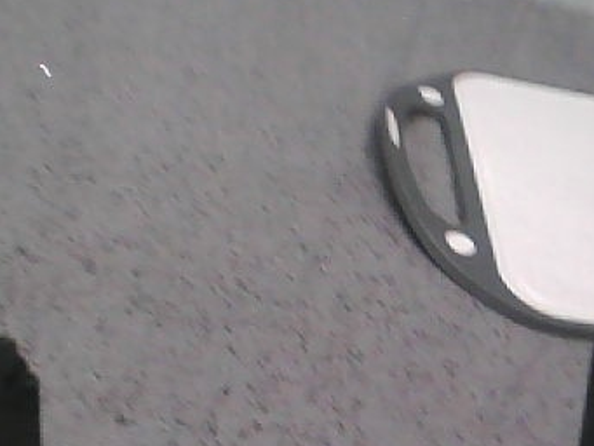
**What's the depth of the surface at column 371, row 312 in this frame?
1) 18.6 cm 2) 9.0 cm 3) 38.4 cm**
3

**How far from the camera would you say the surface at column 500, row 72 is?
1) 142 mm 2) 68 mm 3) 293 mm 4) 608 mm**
4

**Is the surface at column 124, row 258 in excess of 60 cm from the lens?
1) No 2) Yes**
1

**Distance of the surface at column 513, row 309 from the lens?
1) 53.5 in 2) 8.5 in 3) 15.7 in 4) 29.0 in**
3

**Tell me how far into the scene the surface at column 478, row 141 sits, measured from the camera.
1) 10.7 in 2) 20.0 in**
2

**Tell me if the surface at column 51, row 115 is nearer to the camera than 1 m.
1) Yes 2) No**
1

